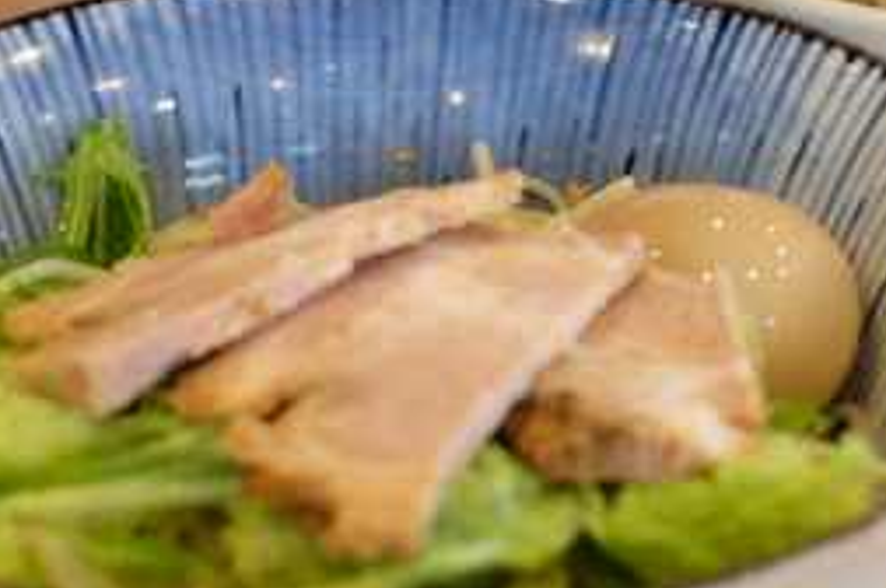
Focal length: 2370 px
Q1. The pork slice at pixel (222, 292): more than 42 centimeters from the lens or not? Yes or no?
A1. no

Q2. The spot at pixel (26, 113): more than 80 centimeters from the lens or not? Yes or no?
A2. no

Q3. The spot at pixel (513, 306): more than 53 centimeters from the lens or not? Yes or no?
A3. no

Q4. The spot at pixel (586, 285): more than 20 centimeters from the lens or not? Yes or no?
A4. yes

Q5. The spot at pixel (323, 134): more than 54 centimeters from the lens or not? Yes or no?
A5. no

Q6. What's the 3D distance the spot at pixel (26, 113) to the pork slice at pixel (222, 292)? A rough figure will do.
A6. 6 centimeters

